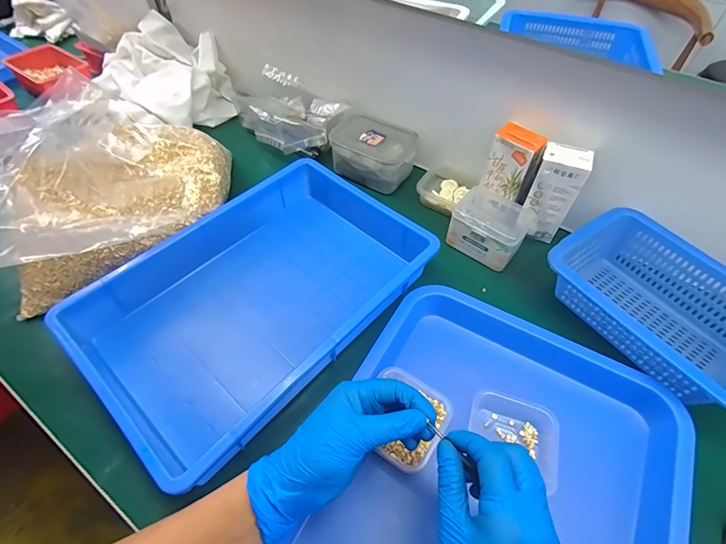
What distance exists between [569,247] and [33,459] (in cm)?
147.7

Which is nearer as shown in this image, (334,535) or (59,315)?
(334,535)

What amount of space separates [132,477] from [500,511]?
0.333m

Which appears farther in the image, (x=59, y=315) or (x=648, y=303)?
(x=648, y=303)

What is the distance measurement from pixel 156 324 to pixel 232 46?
0.557 m

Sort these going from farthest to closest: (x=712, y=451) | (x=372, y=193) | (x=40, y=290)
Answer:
(x=372, y=193) → (x=40, y=290) → (x=712, y=451)

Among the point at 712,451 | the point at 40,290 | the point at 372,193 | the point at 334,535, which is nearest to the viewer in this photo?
the point at 334,535

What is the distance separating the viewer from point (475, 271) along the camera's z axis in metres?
0.605

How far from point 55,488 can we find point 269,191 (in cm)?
113.6

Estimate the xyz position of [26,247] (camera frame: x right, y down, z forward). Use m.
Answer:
(-0.341, -0.025, 0.398)

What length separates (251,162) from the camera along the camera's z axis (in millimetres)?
701

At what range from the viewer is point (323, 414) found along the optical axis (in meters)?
0.296

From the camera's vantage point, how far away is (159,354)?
17.16 inches

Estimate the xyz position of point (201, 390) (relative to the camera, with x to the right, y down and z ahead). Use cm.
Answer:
(-17.0, 12.5, 41.4)

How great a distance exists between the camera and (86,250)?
0.434 meters

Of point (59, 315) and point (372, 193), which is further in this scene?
point (372, 193)

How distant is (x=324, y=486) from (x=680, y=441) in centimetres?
32.8

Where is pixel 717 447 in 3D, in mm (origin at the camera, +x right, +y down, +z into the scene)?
(366, 181, 405)

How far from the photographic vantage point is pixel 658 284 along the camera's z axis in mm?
494

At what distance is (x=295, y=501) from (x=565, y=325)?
0.434 m

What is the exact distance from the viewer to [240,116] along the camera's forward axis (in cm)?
69.6

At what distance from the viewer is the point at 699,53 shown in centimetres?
141.0

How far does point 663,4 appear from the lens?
1332 millimetres
